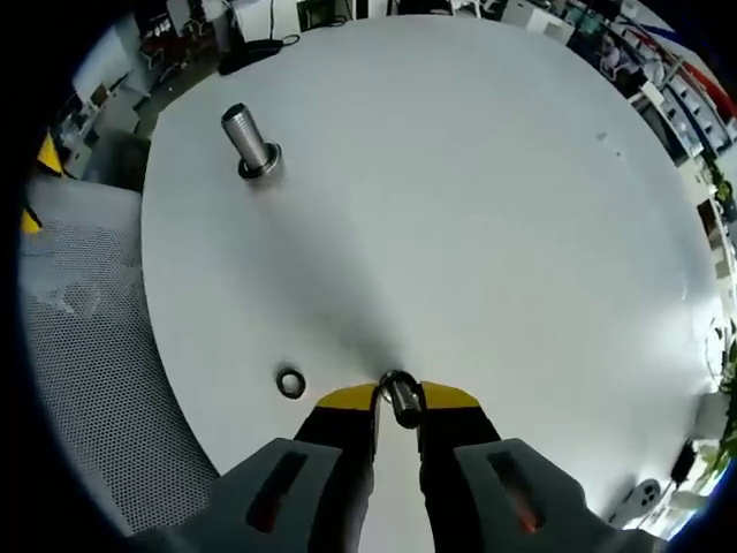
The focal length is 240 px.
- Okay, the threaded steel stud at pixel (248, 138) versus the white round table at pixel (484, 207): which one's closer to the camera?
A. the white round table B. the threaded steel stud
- B. the threaded steel stud
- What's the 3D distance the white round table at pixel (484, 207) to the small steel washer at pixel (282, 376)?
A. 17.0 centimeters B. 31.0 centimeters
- A. 17.0 centimeters
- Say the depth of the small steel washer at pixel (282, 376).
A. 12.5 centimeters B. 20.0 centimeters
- A. 12.5 centimeters
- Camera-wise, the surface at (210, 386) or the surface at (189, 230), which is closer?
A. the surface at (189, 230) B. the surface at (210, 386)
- B. the surface at (210, 386)
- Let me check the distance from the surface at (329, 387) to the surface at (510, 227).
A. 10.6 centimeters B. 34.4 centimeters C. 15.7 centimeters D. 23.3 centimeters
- C. 15.7 centimeters
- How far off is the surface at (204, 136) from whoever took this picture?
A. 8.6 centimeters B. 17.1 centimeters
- B. 17.1 centimeters
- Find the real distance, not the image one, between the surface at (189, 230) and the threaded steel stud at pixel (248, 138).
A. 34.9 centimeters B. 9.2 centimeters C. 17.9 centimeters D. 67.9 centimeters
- B. 9.2 centimeters
